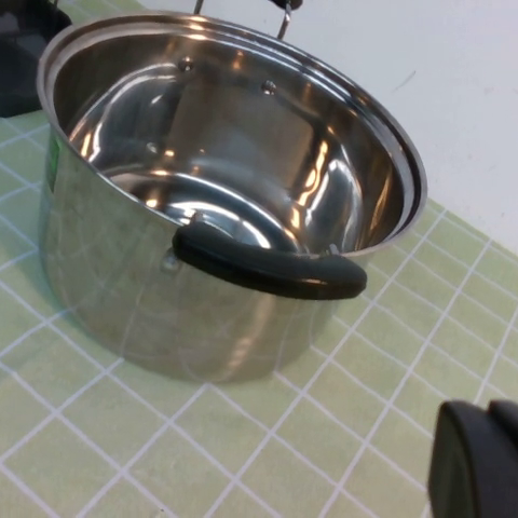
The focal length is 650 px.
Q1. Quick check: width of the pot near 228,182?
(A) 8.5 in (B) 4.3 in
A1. A

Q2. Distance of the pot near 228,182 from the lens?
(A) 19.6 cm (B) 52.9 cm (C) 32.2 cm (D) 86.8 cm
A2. B

